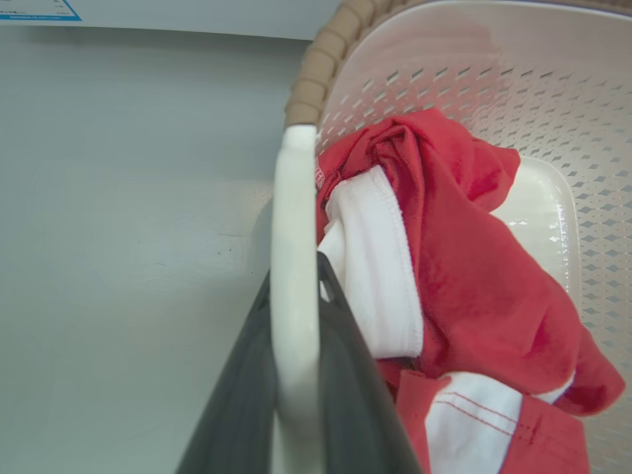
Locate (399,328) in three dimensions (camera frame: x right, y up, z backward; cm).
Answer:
(3.5, -3.8, -13.4)

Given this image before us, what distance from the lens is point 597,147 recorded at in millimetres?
225

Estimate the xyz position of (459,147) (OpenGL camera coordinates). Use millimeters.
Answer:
(75, 46, -172)

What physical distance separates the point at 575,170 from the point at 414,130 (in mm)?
181

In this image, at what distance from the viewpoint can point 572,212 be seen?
0.276 m

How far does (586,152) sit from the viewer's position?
23.5cm

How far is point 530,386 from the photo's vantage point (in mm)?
127

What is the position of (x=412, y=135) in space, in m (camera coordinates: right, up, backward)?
(0.047, 0.049, -0.159)

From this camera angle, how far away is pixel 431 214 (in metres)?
0.152

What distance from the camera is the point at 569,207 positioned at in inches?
10.97

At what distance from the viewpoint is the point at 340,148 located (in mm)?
170

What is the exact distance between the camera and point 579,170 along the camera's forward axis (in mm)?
252

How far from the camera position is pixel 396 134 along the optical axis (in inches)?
6.37
